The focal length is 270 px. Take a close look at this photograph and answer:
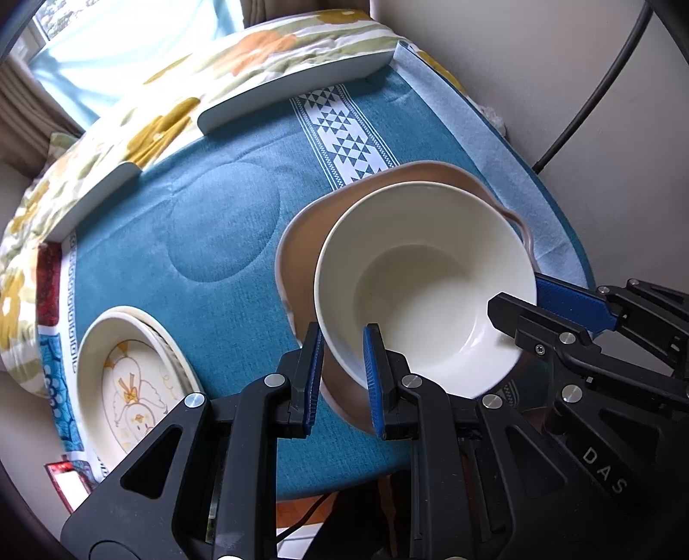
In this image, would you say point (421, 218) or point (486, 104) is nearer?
point (421, 218)

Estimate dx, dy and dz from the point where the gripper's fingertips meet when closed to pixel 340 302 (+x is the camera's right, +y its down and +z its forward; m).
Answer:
(-0.002, -0.016, 0.009)

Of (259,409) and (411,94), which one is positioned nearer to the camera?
(259,409)

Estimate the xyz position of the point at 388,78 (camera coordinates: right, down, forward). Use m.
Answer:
(0.056, -0.238, 0.267)

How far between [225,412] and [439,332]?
12.3cm

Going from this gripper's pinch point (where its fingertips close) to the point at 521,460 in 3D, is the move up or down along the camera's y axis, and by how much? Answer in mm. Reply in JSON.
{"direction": "down", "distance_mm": 21}

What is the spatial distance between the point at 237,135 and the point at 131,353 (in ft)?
0.866

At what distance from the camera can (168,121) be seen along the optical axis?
56.1cm

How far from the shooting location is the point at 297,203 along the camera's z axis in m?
0.233

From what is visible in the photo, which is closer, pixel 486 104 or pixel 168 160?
pixel 168 160

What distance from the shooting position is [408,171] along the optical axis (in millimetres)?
159

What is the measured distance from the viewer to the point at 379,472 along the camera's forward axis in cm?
15.6

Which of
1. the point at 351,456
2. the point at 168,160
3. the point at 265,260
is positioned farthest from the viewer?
the point at 168,160

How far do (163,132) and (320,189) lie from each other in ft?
2.177

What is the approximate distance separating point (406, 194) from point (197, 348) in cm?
20.2

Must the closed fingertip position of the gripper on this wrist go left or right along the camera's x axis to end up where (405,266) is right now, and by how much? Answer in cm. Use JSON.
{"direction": "right", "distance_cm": 3.6}

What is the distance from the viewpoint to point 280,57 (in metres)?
0.609

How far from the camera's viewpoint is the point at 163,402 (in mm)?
161

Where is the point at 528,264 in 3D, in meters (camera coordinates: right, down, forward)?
(0.100, -0.002, 0.119)

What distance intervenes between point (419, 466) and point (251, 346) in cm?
17.2

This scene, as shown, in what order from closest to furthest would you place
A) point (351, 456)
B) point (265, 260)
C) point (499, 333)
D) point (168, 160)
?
point (499, 333) < point (351, 456) < point (265, 260) < point (168, 160)

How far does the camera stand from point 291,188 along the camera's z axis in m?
0.239

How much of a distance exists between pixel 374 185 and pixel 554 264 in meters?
0.137

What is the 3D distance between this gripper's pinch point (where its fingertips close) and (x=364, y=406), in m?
0.046

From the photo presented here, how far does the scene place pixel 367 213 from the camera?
0.134 metres

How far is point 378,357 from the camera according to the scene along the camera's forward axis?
93 mm

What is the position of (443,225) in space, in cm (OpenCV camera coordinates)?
(5.7, -2.4, 14.4)
